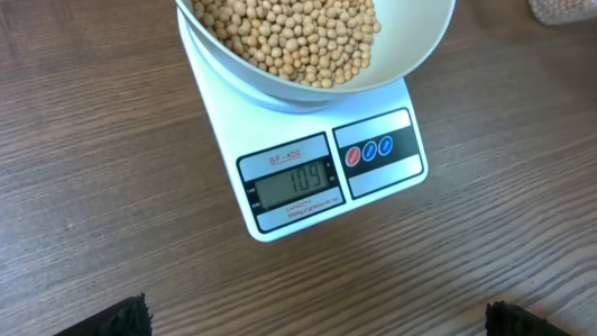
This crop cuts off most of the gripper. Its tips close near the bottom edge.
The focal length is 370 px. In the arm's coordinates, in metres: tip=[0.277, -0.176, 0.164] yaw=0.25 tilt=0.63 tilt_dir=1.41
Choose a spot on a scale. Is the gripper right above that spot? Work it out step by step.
Scale: pixel (324, 156)
Where the gripper would land: (258, 262)
Error right in the picture ≈ 0.042 m
Error up in the picture ≈ 0.077 m
Picture right, in the arm's axes = (cos(yaw), sin(yaw)) = (cos(0.25), sin(0.25)) = (0.969, 0.247)
Picture up, in the arm's axes = (-sin(yaw), cos(yaw)) = (-0.247, 0.969)
Move = error right × picture right + error up × picture up = 0.042 × (0.969, 0.247) + 0.077 × (-0.247, 0.969) = (0.022, 0.085) m
New position = tip + move = (0.277, -0.176) + (0.022, 0.085) = (0.299, -0.091) m
Length of the move = √(0.022² + 0.085²) = 0.088 m
Lined up (within 0.02 m)? 0.088 ≥ 0.02, so no
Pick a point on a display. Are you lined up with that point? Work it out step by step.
Display: pixel (297, 182)
Where the gripper would land: (258, 262)
Error right in the picture ≈ 0.024 m
Error up in the picture ≈ 0.058 m
Picture right, in the arm's axes = (cos(yaw), sin(yaw)) = (cos(0.25), sin(0.25)) = (0.969, 0.247)
Picture up, in the arm's axes = (-sin(yaw), cos(yaw)) = (-0.247, 0.969)
Move = error right × picture right + error up × picture up = 0.024 × (0.969, 0.247) + 0.058 × (-0.247, 0.969) = (0.009, 0.062) m
New position = tip + move = (0.277, -0.176) + (0.009, 0.062) = (0.286, -0.114) m
Length of the move = √(0.009² + 0.062²) = 0.063 m
Lined up (within 0.02 m)? 0.063 ≥ 0.02, so no
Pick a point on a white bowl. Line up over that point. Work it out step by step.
White bowl: pixel (414, 9)
Where the gripper would land: (258, 262)
Error right in the picture ≈ 0.086 m
Error up in the picture ≈ 0.166 m
Picture right, in the arm's axes = (cos(yaw), sin(yaw)) = (cos(0.25), sin(0.25)) = (0.969, 0.247)
Picture up, in the arm's axes = (-sin(yaw), cos(yaw)) = (-0.247, 0.969)
Move = error right × picture right + error up × picture up = 0.086 × (0.969, 0.247) + 0.166 × (-0.247, 0.969) = (0.042, 0.182) m
New position = tip + move = (0.277, -0.176) + (0.042, 0.182) = (0.319, 0.006) m
Length of the move = √(0.042² + 0.182²) = 0.187 m
Lined up to begin with (within 0.02 m)? 0.187 ≥ 0.02, so no
